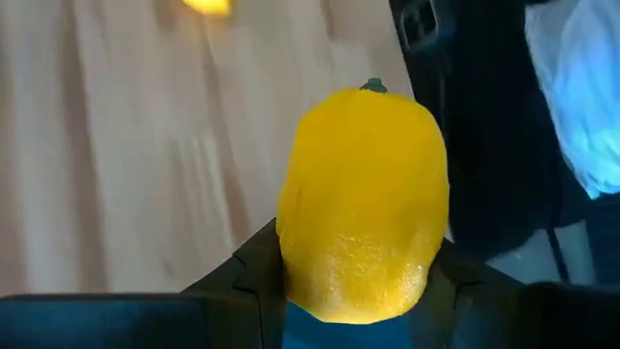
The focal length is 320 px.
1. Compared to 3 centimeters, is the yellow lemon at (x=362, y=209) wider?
yes
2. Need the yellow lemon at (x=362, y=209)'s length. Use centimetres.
5.9 centimeters
